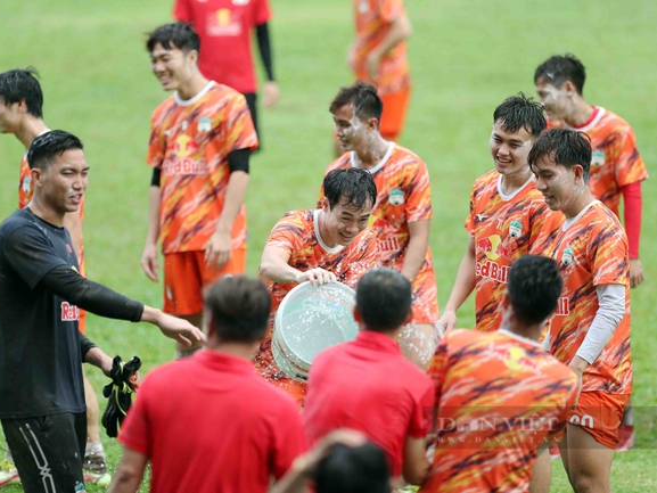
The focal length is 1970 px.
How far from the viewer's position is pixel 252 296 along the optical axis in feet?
22.9

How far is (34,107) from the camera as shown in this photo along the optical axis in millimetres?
12716

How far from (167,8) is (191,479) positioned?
52.2m

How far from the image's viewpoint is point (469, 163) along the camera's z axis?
113 ft

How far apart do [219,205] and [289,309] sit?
15.7ft

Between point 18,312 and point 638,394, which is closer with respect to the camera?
point 18,312

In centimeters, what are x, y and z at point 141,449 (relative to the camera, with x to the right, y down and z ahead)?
(-66, 72, 701)

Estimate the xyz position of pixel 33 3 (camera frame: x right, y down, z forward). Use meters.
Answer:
(-8.97, -7.38, 60.05)

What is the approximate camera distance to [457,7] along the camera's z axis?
6215cm

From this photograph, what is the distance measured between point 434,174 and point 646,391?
1750 centimetres

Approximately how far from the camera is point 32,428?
29.0 feet

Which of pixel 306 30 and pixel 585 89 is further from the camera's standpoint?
pixel 306 30

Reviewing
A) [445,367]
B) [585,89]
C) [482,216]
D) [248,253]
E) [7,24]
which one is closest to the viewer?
[445,367]

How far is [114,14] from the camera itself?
5767 cm

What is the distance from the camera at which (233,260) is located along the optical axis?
49.0 ft

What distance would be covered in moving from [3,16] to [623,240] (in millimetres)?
47680

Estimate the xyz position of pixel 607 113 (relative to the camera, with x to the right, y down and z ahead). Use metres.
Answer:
(1.96, -0.94, 13.89)

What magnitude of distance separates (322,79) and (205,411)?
40.5 meters

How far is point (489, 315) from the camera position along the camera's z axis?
458 inches

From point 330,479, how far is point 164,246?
9106 millimetres

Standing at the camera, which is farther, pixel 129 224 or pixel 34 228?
pixel 129 224

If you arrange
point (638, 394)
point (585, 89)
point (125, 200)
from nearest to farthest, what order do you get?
point (638, 394) → point (125, 200) → point (585, 89)

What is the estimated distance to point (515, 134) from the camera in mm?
11091
